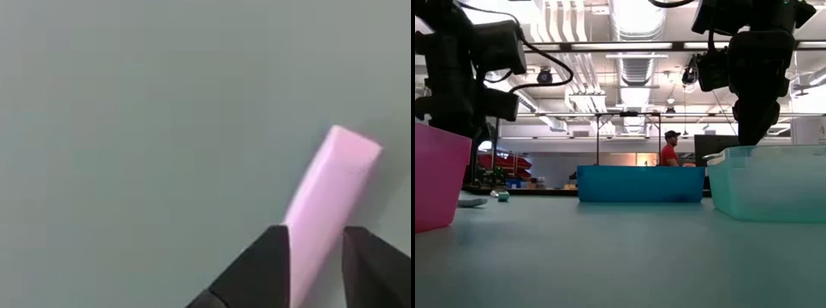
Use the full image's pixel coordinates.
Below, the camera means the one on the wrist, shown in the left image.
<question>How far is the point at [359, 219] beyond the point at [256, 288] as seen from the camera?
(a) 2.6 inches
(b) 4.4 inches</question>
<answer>a</answer>
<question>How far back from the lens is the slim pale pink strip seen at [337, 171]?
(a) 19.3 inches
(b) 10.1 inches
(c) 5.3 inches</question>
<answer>c</answer>
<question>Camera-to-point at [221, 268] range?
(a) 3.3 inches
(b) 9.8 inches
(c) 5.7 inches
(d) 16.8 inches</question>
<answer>c</answer>
